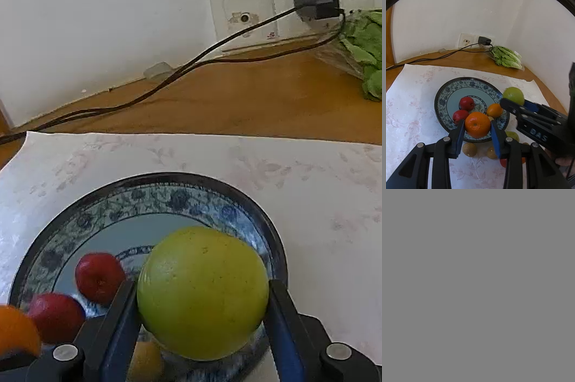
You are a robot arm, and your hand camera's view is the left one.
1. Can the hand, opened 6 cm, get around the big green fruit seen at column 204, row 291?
yes
